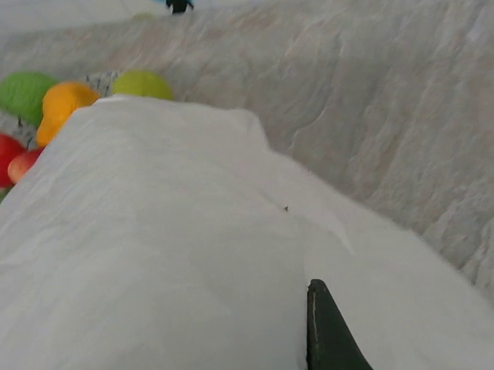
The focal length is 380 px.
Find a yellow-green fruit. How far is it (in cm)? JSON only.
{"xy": [132, 82], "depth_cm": 39.6}
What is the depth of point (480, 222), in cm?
33.7
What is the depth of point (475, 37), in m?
0.42
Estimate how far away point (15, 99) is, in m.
0.42
